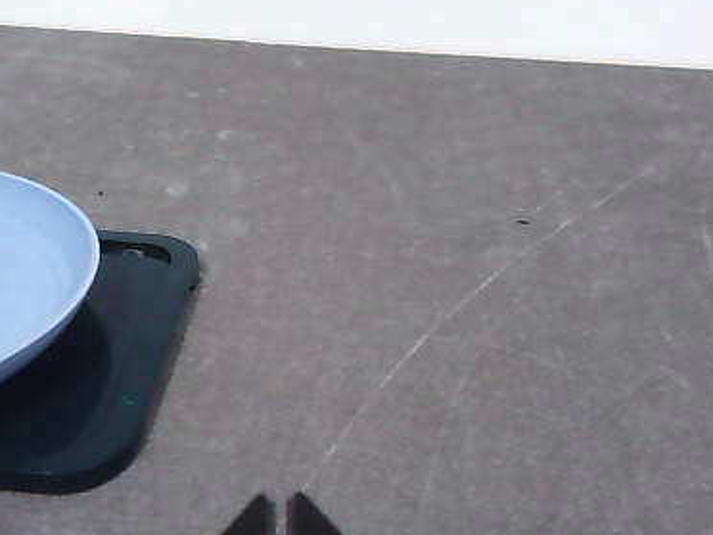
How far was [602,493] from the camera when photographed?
0.984ft

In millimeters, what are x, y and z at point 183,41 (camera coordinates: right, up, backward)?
(-140, 182, -698)

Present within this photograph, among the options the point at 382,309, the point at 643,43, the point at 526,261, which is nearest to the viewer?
the point at 382,309

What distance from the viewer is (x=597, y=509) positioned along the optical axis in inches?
11.54

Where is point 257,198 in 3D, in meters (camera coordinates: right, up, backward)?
(-0.054, 0.038, -0.471)

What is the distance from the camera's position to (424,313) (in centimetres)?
38.6

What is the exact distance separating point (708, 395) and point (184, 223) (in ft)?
0.822

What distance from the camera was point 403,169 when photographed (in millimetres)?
517

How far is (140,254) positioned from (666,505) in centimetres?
24.3

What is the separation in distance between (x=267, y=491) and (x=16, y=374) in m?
0.108

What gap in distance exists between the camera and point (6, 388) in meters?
0.307

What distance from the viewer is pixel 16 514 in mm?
263

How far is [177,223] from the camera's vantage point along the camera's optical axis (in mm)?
437

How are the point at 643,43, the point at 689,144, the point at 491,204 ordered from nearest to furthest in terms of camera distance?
the point at 491,204 → the point at 689,144 → the point at 643,43

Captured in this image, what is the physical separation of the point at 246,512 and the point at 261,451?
0.617 ft

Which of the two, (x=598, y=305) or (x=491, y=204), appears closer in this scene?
(x=598, y=305)

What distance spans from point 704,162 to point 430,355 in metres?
0.292

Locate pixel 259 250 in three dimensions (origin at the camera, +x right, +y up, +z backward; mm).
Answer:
(-47, 9, -421)

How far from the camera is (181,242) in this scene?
0.403m

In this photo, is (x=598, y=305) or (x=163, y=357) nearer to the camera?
(x=163, y=357)

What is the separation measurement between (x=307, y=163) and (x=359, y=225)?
0.262 ft

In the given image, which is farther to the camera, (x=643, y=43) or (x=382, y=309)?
(x=643, y=43)

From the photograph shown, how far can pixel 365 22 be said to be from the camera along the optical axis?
27.80 inches
